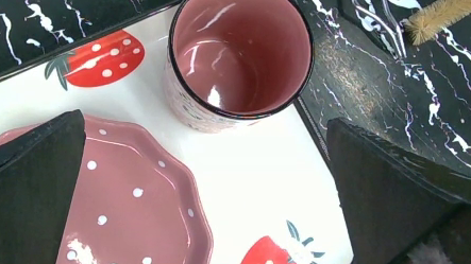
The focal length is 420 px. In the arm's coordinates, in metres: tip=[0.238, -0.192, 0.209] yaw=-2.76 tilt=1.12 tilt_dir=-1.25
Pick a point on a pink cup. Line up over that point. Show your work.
Pink cup: pixel (240, 41)
Spot straight below the gripper: (176, 154)
Gap right in the picture: about 0.046 m
Gap up in the picture: about 0.088 m
Picture right, in the arm's axes = (cos(yaw), sin(yaw)) = (cos(-2.76), sin(-2.76)) = (-0.928, -0.372)
Picture up, in the arm's axes = (-sin(yaw), cos(yaw)) = (0.372, -0.928)
Move = gap right * picture right + gap up * picture up = 0.046 * (-0.928, -0.372) + 0.088 * (0.372, -0.928) = (-0.010, -0.099) m
Goal = tip + move = (0.238, -0.192) + (-0.010, -0.099) = (0.228, -0.291) m
Length of the move = sqrt((-0.010)^2 + (-0.099)^2) = 0.100 m
Lined up before the move (within 0.02 m)? 0.100 >= 0.02, so no
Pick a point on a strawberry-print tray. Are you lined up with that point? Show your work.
Strawberry-print tray: pixel (269, 200)
Spot straight below the gripper: (176, 154)
Gap right in the picture: about 0.077 m
Gap up in the picture: about -0.036 m
Picture right, in the arm's axes = (cos(yaw), sin(yaw)) = (cos(-2.76), sin(-2.76)) = (-0.928, -0.372)
Picture up, in the arm's axes = (-sin(yaw), cos(yaw)) = (0.372, -0.928)
Move = gap right * picture right + gap up * picture up = 0.077 * (-0.928, -0.372) + (-0.036) * (0.372, -0.928) = (-0.085, 0.005) m
Goal = tip + move = (0.238, -0.192) + (-0.085, 0.005) = (0.153, -0.187) m
Length of the move = sqrt((-0.085)^2 + 0.005^2) = 0.085 m
Lined up (within 0.02 m)? 0.085 >= 0.02, so no
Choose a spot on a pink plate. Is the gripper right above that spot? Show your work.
Pink plate: pixel (134, 252)
Spot straight below the gripper: (176, 154)
Gap right in the picture: about -0.029 m
Gap up in the picture: about -0.073 m
Picture right, in the arm's axes = (cos(yaw), sin(yaw)) = (cos(-2.76), sin(-2.76)) = (-0.928, -0.372)
Picture up, in the arm's axes = (-sin(yaw), cos(yaw)) = (0.372, -0.928)
Move = gap right * picture right + gap up * picture up = -0.029 * (-0.928, -0.372) + (-0.073) * (0.372, -0.928) = (0.000, 0.079) m
Goal = tip + move = (0.238, -0.192) + (0.000, 0.079) = (0.238, -0.113) m
Length of the move = sqrt(0.000^2 + 0.079^2) = 0.079 m
Lined up (within 0.02 m)? 0.079 >= 0.02, so no
